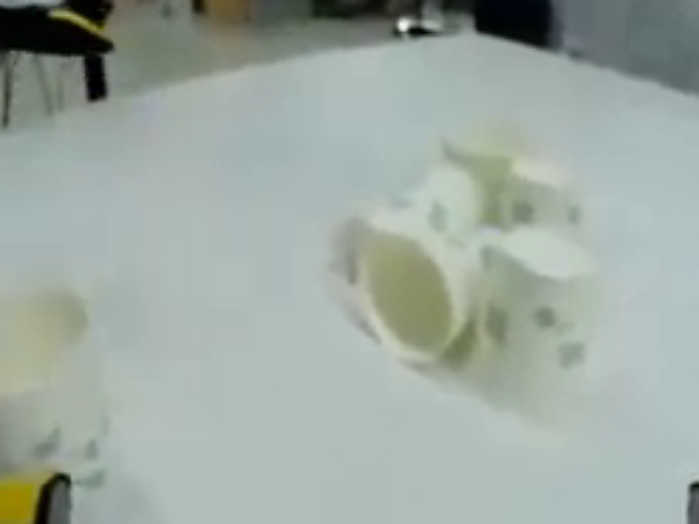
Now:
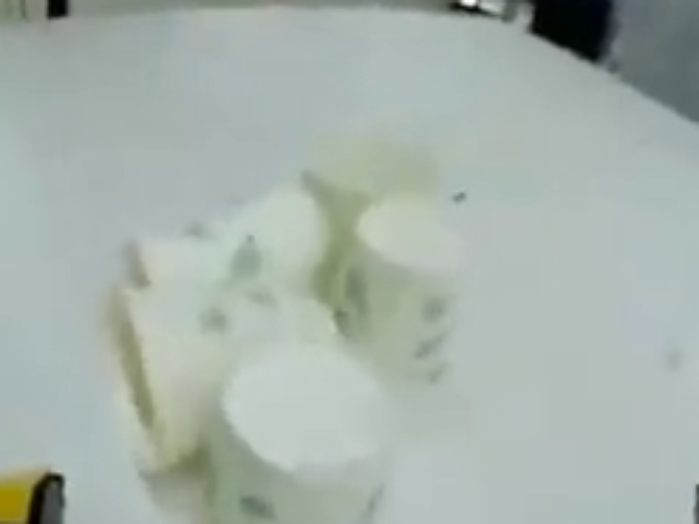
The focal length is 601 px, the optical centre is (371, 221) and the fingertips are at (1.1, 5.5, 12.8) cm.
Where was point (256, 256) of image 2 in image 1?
[442, 215]
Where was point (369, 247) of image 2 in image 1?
[530, 182]
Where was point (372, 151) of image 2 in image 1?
[484, 126]
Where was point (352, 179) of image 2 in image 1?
[484, 147]
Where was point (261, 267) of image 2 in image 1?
[446, 223]
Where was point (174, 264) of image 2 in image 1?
[398, 226]
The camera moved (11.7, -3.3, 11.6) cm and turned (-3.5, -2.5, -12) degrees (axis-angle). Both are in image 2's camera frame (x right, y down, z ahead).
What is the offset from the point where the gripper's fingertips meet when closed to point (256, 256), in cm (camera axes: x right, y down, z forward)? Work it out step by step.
Match in image 1: (442, 215)
Lens distortion: small
Corrected for the turn = (442, 215) rotated by (3.5, 2.5, 12) degrees = (472, 196)
Disparity in x = 472 - 256 = 216 px
Pixels from centre = 472 - 371 = 101 px
Depth = (focal length · move right - pixels from centre · move ahead) / disparity = (601 · 11.7 - 101 · 11.6) / 216 = (7031.7 - 1171.6) / 216 = 5860.1 / 216 = 27.1 cm
Right of the camera = (x - centre x) · depth / focal length = (256 - 371) · 27.1 / 601 = -5.2 cm
Down from the camera = (y - centre y) · depth / focal length = (256 - 221) · 27.1 / 601 = 1.6 cm
From the fingertips = (right, down, depth) - fingertips = (-5.2, 1.6, 27.1) - (1.1, 5.5, 12.8) = (-6.3, -3.9, 14.3) cm
Is that point where the fingertips would close? no
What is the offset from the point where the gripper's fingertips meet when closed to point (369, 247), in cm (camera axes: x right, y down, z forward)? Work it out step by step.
Match in image 1: (530, 182)
Lens distortion: small
Corrected for the turn = (530, 182) rotated by (3.5, 2.5, 12) degrees = (568, 182)
Disparity in x = 568 - 369 = 199 px
Pixels from centre = 568 - 371 = 197 px
Depth = (focal length · move right - pixels from centre · move ahead) / disparity = (601 · 11.7 - 197 · 11.6) / 199 = (7031.7 - 2285.2) / 199 = 4746.5 / 199 = 23.9 cm
Right of the camera = (x - centre x) · depth / focal length = (369 - 371) · 23.9 / 601 = -0.1 cm
Down from the camera = (y - centre y) · depth / focal length = (247 - 221) · 23.9 / 601 = 1.0 cm
From the fingertips = (right, down, depth) - fingertips = (-0.1, 1.0, 23.9) - (1.1, 5.5, 12.8) = (-1.2, -4.5, 11.1) cm
Is that point where the fingertips would close? no
